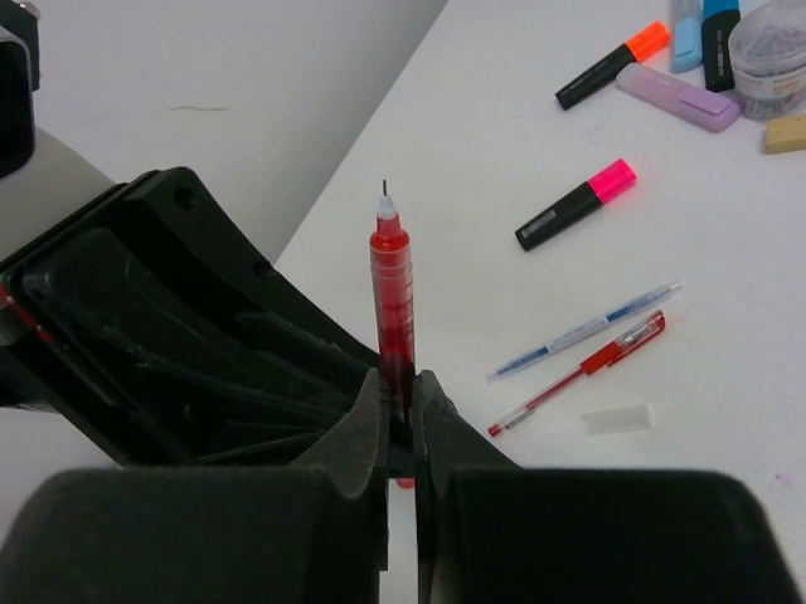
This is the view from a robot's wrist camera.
### will need to grip the lilac highlighter, how wide is it
Answer in centimeters.
2.6 cm

### Give the depth of the red pen at x=391, y=248 relative to the camera.
[A] 3.9 cm [B] 5.5 cm [C] 7.8 cm [D] 11.0 cm
D

